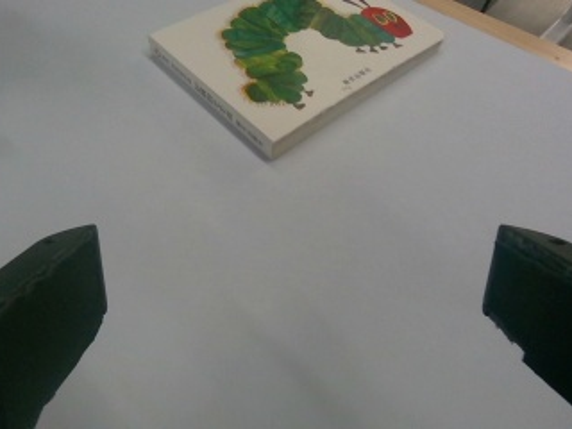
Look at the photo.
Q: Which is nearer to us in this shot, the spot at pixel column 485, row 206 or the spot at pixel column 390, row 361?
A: The spot at pixel column 390, row 361.
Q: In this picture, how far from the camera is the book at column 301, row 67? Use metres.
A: 0.252 m.
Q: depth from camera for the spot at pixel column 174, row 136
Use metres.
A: 0.227 m.
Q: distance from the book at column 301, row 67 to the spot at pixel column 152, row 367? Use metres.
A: 0.196 m.
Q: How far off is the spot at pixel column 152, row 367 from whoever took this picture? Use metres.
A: 0.159 m.
